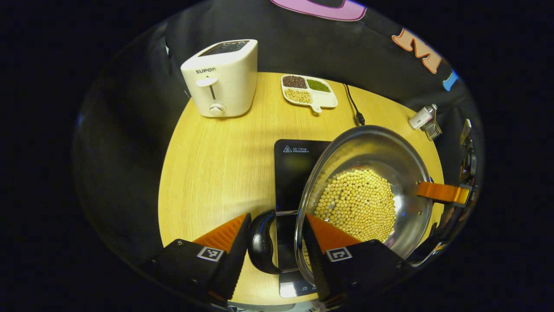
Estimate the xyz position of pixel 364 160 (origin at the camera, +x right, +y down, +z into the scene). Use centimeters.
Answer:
(14.3, 0.3, 19.5)

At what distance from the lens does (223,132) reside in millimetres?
265

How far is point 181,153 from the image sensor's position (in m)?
0.232

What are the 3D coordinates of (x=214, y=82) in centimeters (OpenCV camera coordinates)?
(-10.5, -14.5, 18.2)

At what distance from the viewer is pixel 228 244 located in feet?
0.265

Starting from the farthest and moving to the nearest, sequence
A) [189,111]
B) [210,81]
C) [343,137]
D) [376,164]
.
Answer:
[189,111] > [376,164] > [210,81] > [343,137]

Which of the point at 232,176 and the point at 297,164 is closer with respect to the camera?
the point at 297,164

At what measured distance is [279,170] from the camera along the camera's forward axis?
201mm

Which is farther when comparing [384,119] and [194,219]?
[384,119]

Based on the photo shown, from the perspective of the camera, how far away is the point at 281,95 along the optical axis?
33.3 cm

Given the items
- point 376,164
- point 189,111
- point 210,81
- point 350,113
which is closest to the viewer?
point 210,81

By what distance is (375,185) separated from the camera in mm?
194

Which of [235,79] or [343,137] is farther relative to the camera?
[235,79]

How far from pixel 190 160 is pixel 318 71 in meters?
0.478

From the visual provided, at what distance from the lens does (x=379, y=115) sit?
36.0cm

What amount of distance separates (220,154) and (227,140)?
3.6cm

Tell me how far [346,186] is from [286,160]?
105mm

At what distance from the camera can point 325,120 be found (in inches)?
12.23

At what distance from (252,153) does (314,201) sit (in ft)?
0.472

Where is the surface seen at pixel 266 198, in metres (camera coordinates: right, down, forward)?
(-0.018, 0.074, 0.220)

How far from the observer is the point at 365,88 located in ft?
1.318

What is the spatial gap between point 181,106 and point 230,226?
56.1 centimetres

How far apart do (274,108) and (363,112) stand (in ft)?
0.930
